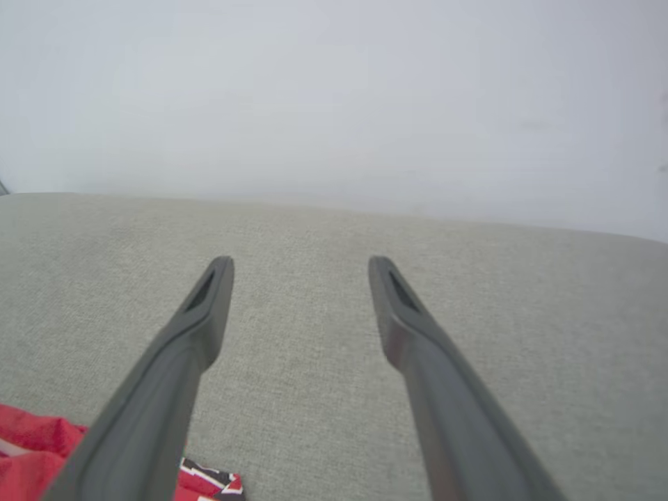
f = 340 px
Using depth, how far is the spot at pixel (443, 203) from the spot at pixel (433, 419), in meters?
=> 0.579 meters.
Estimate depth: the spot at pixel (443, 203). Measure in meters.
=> 0.610 meters.
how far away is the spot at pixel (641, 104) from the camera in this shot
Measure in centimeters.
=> 46.6 centimeters.
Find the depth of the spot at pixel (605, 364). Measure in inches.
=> 10.7 inches.
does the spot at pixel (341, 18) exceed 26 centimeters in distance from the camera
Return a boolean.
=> True
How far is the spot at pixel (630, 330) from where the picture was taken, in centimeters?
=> 29.8 centimeters.
